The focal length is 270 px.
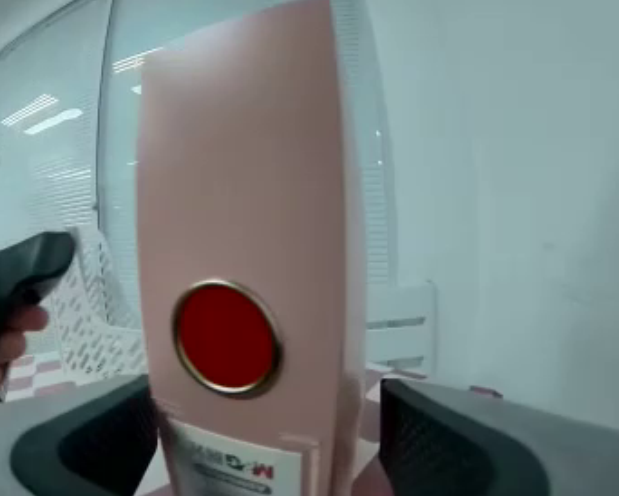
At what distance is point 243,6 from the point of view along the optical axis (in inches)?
33.63

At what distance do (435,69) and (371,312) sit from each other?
823 mm

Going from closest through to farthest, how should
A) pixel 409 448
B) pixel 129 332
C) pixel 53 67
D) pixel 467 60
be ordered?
pixel 409 448 → pixel 129 332 → pixel 467 60 → pixel 53 67

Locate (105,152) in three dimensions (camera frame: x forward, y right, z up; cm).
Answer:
(89.7, -81.7, 39.8)

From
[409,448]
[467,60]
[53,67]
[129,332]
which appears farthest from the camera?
[53,67]

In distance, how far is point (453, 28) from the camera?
77.6 cm

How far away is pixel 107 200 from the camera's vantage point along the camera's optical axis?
2.965ft

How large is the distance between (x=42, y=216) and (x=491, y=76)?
6.002 ft

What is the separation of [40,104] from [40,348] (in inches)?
51.15

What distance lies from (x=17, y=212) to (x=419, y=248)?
182.7 cm

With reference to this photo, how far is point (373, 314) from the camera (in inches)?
32.23

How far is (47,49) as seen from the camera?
2.918 feet

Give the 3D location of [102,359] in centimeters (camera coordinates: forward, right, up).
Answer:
(36.8, -34.9, -19.5)

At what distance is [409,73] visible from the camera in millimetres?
815

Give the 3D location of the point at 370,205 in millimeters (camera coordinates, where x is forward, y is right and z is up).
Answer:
(864, 193, 134)

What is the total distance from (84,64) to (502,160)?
68.29 inches

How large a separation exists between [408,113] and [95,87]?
50.24 inches

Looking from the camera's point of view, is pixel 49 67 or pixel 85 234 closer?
pixel 85 234

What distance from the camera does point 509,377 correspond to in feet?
2.586

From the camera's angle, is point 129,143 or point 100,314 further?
point 129,143

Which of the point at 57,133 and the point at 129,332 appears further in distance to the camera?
the point at 57,133

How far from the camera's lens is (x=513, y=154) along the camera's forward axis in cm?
69.4

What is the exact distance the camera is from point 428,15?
0.801 m
